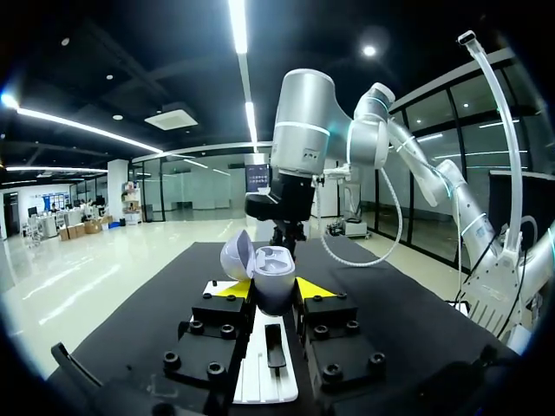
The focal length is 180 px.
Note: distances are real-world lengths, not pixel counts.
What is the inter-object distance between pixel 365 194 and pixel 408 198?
1.323 m

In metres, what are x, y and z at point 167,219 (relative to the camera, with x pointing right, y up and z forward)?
(-3.371, -0.262, 4.755)

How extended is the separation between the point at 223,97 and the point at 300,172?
3.255 metres

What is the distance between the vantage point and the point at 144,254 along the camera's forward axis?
2.255 m

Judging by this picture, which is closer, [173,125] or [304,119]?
[304,119]

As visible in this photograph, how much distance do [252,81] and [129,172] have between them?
16.910ft

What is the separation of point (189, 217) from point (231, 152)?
2.237 metres

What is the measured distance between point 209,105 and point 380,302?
3.716 meters

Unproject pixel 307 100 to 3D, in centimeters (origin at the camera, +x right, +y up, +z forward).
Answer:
(4.3, 17.3, 24.6)

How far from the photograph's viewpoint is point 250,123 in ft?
11.922

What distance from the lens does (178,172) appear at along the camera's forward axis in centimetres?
475.5

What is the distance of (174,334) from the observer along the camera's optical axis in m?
0.209

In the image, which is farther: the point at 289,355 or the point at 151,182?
the point at 151,182

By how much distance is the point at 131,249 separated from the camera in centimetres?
240.4

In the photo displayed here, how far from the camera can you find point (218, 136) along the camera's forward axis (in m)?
4.448

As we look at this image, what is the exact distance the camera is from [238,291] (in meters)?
0.093

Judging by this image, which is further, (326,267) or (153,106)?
(153,106)

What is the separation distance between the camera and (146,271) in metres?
1.723

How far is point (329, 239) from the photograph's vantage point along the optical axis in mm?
773

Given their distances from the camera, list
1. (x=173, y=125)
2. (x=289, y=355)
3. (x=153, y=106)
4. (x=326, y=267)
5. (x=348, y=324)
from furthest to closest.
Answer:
(x=173, y=125) > (x=153, y=106) > (x=326, y=267) > (x=289, y=355) > (x=348, y=324)

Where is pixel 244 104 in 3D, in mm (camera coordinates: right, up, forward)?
(-685, 2035, 3020)

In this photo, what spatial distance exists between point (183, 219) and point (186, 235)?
5.257 feet

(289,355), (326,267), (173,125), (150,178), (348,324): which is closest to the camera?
(348,324)
